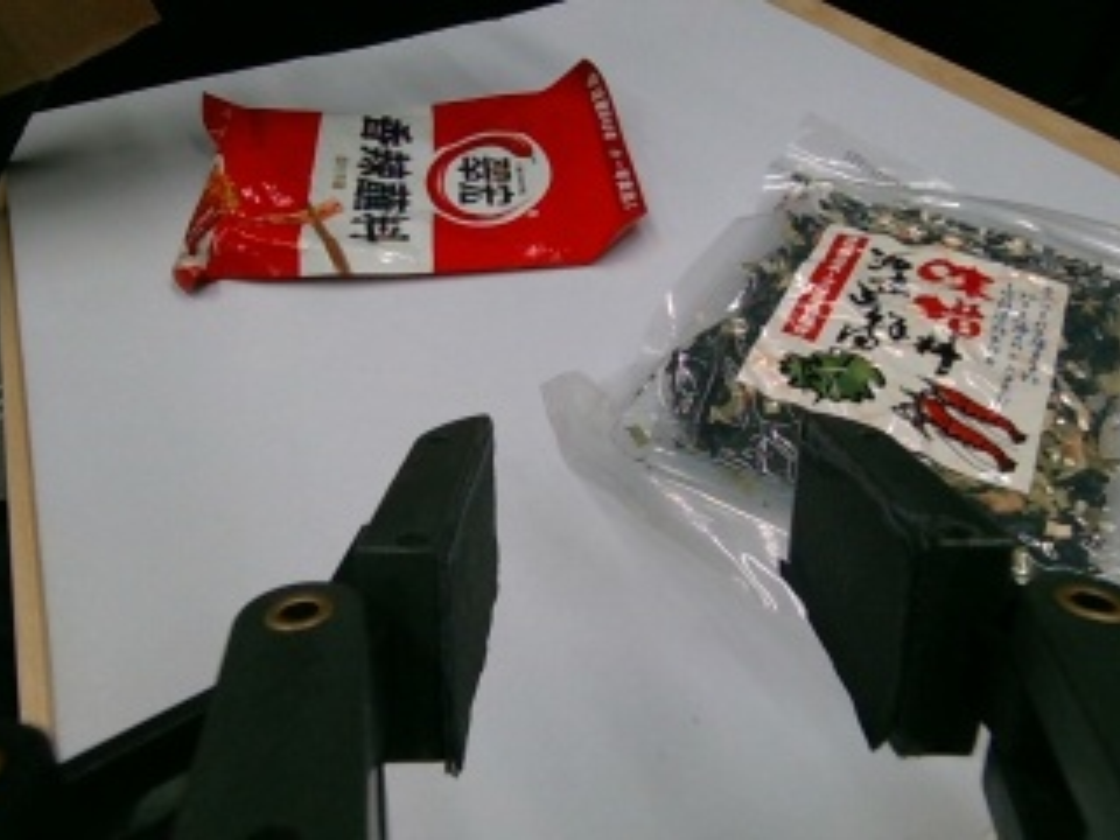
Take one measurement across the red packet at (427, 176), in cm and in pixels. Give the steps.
Physical span ≈ 20.4 cm
Opposite edges: (200, 198), (629, 158)
Apparent span = √((629 − 200)² + (198 − 158)²) = 431 px
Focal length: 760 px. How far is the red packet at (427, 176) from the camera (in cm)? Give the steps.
Depth = focal length × physical span ÷ apparent span = 760 × 20.4 ÷ 431 = 36.0 cm
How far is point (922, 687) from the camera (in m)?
0.073
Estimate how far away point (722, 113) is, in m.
0.439
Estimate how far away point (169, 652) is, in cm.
22.1
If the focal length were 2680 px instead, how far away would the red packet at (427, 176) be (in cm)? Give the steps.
Depth = focal length × physical span ÷ apparent span = 2680 × 20.4 ÷ 431 = 126.8 cm
